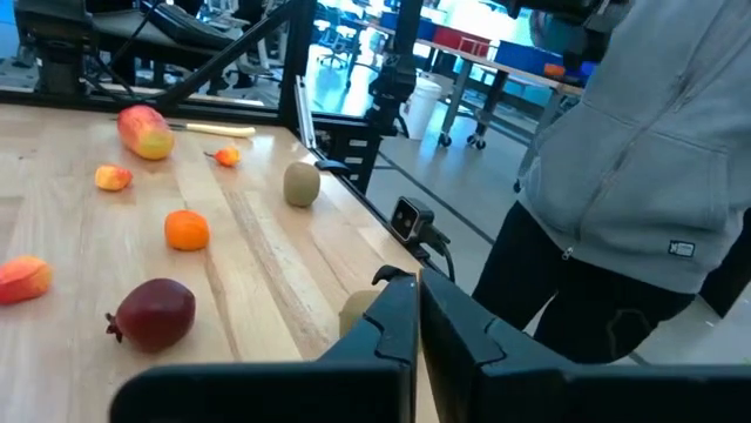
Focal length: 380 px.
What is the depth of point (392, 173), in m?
3.268
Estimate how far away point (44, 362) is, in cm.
23.8
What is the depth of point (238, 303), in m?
0.324
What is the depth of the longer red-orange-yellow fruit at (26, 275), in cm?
26.5
